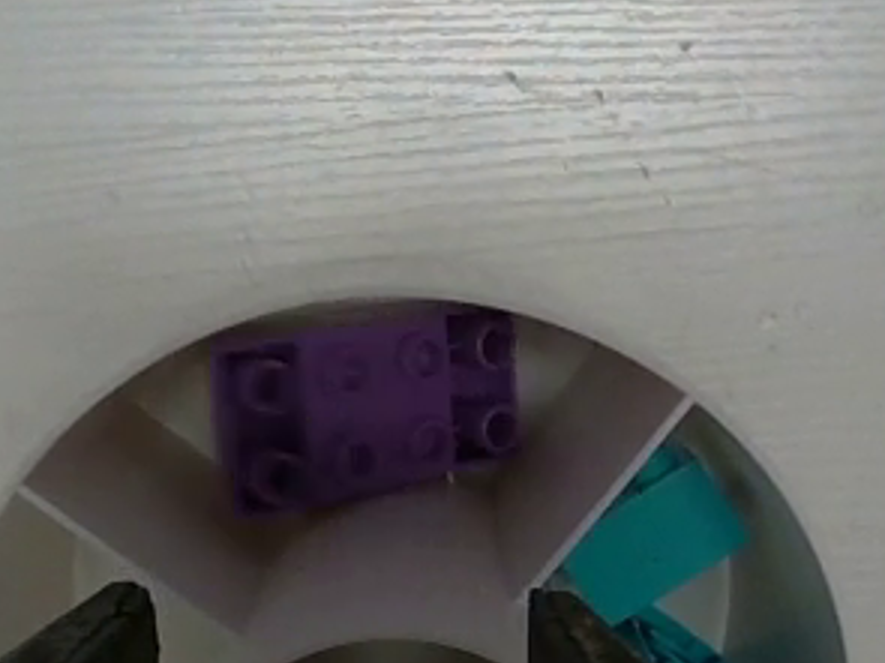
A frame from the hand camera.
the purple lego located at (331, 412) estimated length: 58 mm.
